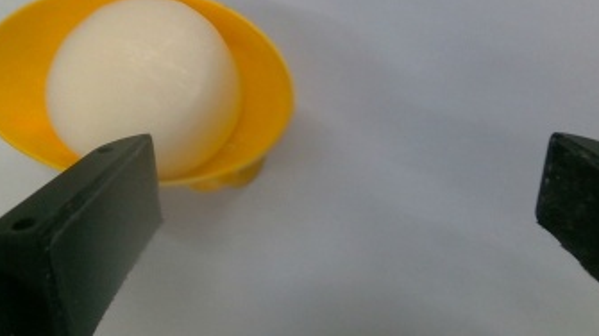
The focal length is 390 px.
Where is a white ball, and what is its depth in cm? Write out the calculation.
Location: (143, 79)
Opposite edges: (55, 57), (237, 108)
Apparent size = √((237 - 55)² + (108 - 57)²) = 189 px
Actual size ≈ 6.8 cm
Depth = focal length · actual size / apparent size = 390 · 6.8 / 189 = 14.0 cm
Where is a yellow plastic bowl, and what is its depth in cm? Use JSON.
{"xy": [20, 45], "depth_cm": 15.5}
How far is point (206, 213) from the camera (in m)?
0.180
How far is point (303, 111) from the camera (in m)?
0.189
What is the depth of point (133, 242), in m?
0.079
